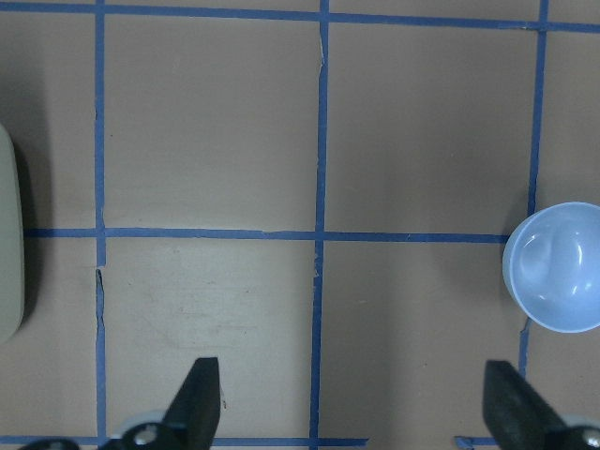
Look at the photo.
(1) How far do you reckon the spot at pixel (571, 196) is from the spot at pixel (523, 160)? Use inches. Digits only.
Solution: 2.8
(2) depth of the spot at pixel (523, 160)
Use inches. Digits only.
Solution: 19.2
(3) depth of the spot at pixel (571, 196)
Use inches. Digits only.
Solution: 19.4
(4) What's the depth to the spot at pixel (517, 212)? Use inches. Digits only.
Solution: 19.4
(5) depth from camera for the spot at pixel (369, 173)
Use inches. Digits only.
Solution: 19.1
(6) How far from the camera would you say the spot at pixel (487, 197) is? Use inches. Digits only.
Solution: 19.3
